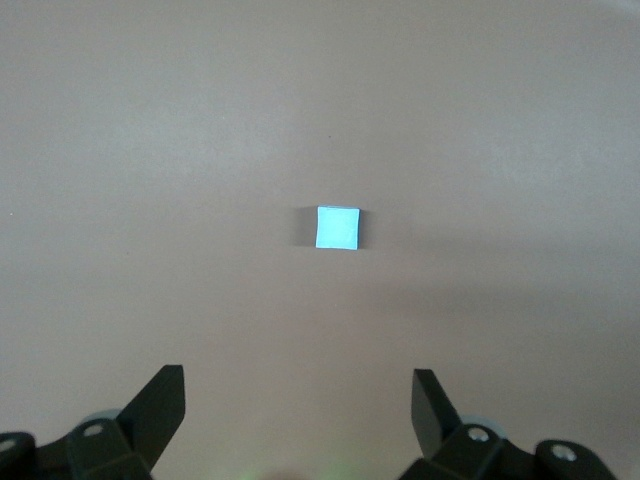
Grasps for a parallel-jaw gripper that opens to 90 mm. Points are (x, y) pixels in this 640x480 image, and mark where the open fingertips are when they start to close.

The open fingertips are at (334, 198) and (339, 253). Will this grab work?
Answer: Yes

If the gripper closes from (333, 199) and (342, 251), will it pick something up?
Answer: Yes

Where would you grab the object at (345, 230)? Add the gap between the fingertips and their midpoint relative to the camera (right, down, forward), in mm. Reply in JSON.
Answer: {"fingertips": [[311, 225], [362, 226]], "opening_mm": 78, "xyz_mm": [21, -28, 588]}

